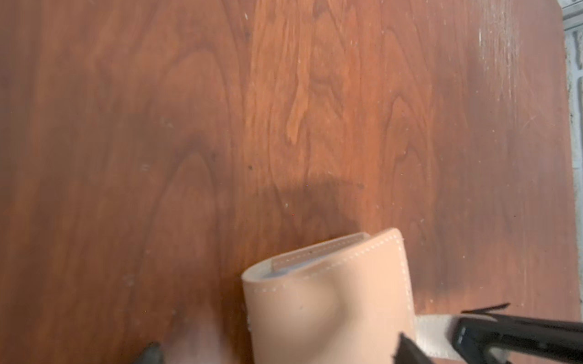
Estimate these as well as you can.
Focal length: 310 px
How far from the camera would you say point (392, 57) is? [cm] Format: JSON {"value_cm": 19.9}
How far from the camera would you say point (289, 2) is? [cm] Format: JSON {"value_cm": 14.6}
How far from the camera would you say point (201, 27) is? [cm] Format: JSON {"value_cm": 11.7}
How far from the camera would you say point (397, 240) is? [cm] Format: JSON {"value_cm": 13.5}
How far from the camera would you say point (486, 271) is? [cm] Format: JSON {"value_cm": 26.8}
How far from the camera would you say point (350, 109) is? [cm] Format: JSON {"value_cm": 17.0}
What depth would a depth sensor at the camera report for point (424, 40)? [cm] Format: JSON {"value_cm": 22.7}
